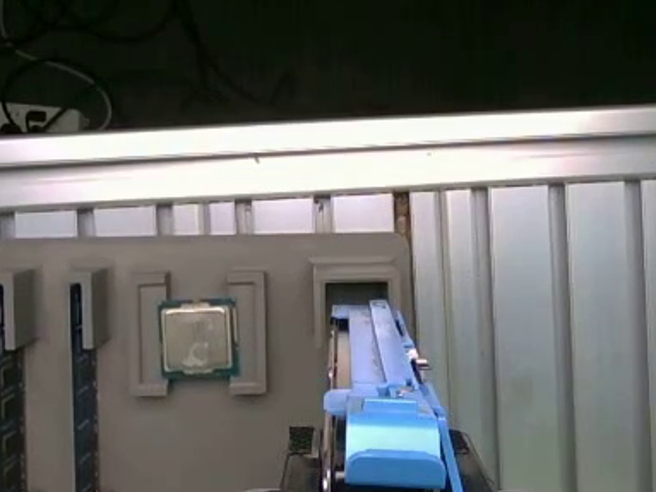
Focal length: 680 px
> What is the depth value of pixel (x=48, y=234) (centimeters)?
About 34.2cm
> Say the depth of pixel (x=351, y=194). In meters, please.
About 0.344m
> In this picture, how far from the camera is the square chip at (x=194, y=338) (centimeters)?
About 32.8cm
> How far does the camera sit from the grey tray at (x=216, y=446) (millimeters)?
About 343mm
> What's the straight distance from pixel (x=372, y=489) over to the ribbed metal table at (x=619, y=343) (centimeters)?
About 27.3cm
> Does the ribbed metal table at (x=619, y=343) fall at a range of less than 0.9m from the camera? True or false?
True
